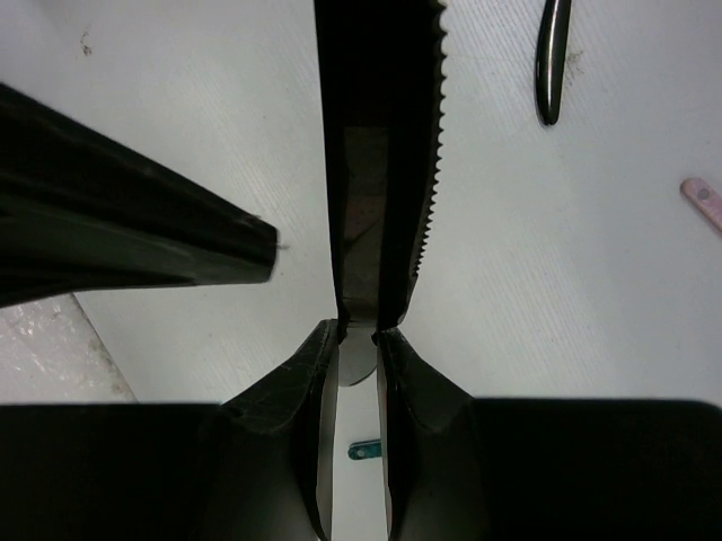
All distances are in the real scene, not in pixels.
Q: How much is the distance from the point at (225, 370) to the point at (564, 125)?
A: 322 mm.
Q: What depth would a depth sensor at the camera report for the point at (320, 275)?
A: 345 mm.
Q: Is the point at (225, 370) less than 700 mm from the camera? True or false?
A: True.
Q: Find the distance between the point at (564, 125) and the camera.
A: 285 mm.
Q: Report the depth value at the point at (111, 77).
A: 346 mm.
Q: What's the distance from my viewpoint to the point at (95, 493)?
A: 30 mm.
Q: Depth difference? the point at (64, 397) vs. the point at (450, 363).
A: 88 mm.
